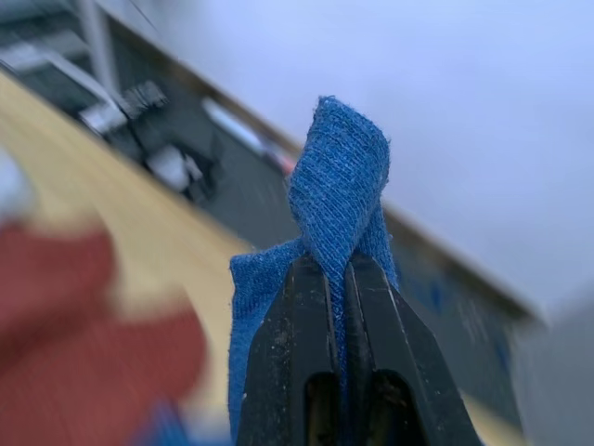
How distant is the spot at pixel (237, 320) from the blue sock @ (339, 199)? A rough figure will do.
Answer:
Around 54 mm.
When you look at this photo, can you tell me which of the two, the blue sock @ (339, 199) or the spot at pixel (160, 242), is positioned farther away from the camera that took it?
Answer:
The spot at pixel (160, 242).
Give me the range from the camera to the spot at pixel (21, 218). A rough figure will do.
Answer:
Around 247 mm.
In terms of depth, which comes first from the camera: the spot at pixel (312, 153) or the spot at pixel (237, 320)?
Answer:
The spot at pixel (312, 153).
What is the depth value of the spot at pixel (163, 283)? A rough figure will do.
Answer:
Around 242 mm.
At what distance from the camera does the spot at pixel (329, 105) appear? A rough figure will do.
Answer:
Around 94 mm.
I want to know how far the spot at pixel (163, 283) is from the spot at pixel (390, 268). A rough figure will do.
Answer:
Around 185 mm.
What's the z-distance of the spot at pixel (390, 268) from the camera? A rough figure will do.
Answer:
Around 100 mm.
